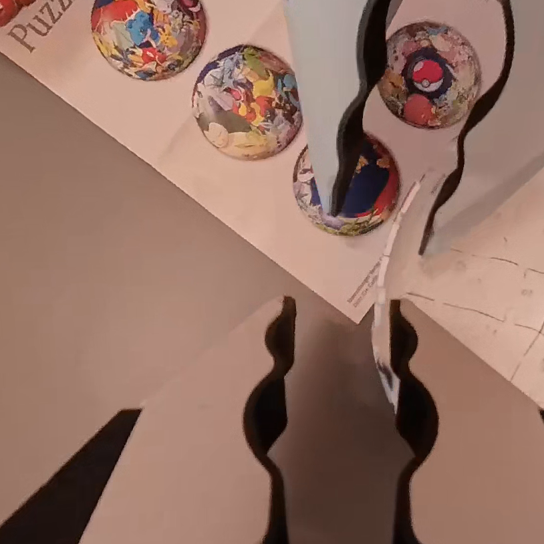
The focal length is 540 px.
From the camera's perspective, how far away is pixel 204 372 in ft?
0.349

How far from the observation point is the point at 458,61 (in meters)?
0.241

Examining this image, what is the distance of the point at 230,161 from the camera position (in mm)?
238

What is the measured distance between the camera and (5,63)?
246mm

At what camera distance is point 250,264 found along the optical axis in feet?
0.761

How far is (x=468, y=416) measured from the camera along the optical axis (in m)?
0.087

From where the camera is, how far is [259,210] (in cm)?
23.5

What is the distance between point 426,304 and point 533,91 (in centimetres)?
11.1

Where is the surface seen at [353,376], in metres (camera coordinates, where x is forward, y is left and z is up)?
(0.223, -0.036, -0.046)

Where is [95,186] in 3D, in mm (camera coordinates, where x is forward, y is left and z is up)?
(238, 68, 32)

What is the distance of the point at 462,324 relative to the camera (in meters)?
0.219

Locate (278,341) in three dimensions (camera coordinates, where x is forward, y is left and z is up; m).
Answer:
(0.118, -0.002, -0.016)

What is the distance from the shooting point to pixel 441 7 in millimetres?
245
